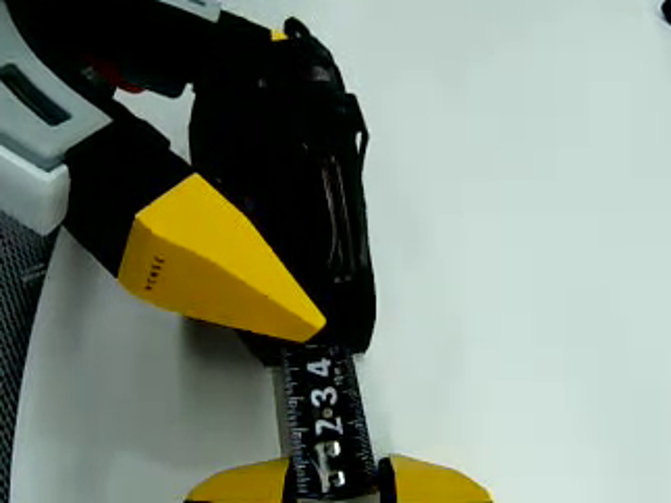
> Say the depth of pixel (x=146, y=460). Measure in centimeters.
It's 13.3 cm away.
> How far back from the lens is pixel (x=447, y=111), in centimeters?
The depth is 23.1 cm.
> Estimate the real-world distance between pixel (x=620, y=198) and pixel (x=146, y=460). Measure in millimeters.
I'd say 237 mm.
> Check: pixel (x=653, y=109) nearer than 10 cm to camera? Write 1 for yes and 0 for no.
0
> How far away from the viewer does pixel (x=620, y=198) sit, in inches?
That's 7.3 in.
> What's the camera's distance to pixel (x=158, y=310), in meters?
Looks like 0.170 m.
